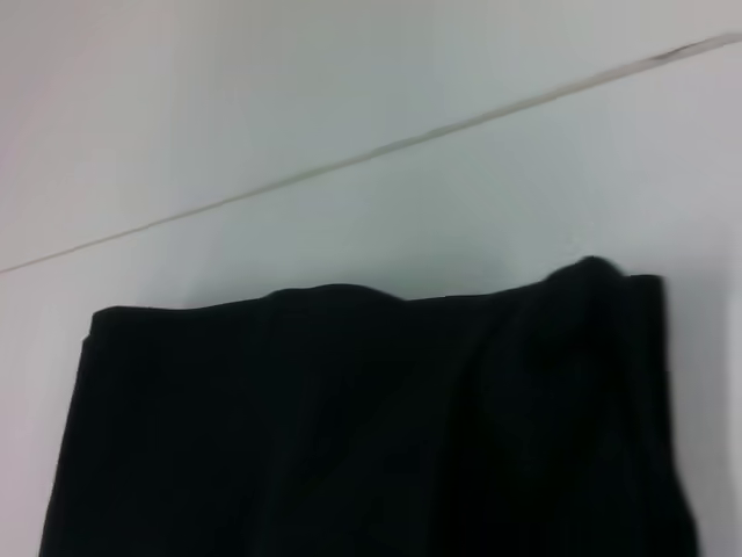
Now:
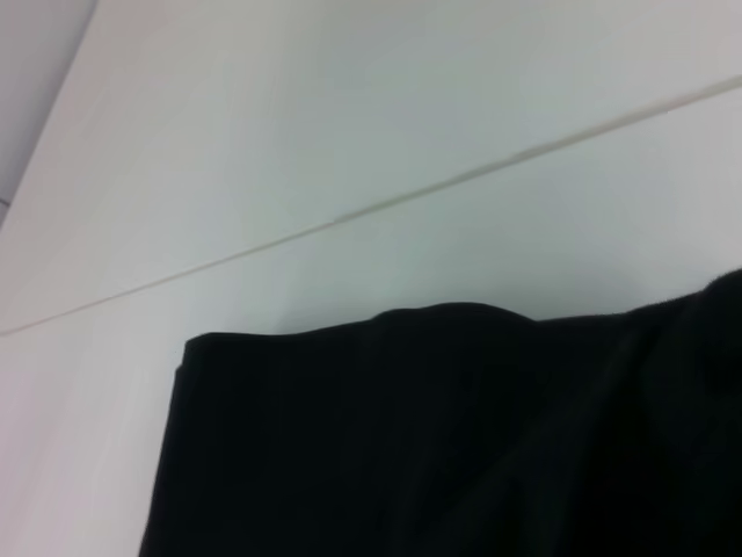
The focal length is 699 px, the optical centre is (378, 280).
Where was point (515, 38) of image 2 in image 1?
[417, 19]
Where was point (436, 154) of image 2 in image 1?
[341, 132]
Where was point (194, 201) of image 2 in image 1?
[111, 167]
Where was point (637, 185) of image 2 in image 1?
[513, 172]
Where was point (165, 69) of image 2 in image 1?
[85, 25]
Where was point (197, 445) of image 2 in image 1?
[101, 416]
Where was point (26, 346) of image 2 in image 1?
out of view
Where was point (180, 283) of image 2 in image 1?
[97, 251]
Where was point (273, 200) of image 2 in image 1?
[187, 170]
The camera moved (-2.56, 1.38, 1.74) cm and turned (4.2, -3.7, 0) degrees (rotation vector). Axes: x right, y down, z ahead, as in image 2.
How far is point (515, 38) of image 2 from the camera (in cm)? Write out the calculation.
Match in image 1: (417, 19)
Lens distortion: small
With the camera's turn undone = (417, 19) rotated by (-4.2, 3.7, 0) degrees = (461, 75)
Shift in x = 461 - 515 = -54 px
Pixels from centre = 461 - 378 = 83 px
Depth = (focal length * move right - pixels from centre * move ahead) / shift = (699 * (-2.56) - 83 * 1.74) / (-54) = (-1789.44 - 144.42) / (-54) = -1933.86 / (-54) = 35.8 cm
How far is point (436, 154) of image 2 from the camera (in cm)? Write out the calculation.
Match in image 1: (341, 132)
Lens distortion: small
With the camera's turn undone = (341, 132) rotated by (-4.2, 3.7, 0) degrees = (386, 185)
Shift in x = 386 - 436 = -50 px
Pixels from centre = 386 - 378 = 8 px
Depth = (focal length * move right - pixels from centre * move ahead) / shift = (699 * (-2.56) - 8 * 1.74) / (-50) = (-1789.44 - 13.92) / (-50) = -1803.36 / (-50) = 36.1 cm
